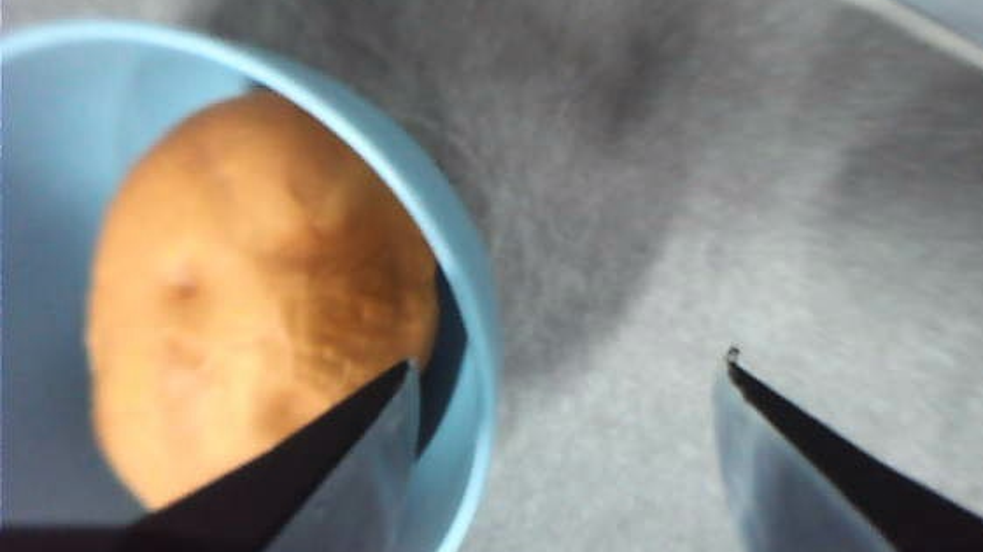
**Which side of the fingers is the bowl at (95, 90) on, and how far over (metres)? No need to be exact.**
Should be 0.09 m left.

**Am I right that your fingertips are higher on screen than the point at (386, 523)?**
Yes.

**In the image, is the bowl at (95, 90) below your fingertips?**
No.

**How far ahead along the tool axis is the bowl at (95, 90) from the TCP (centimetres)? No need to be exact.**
Approx. 3 cm.

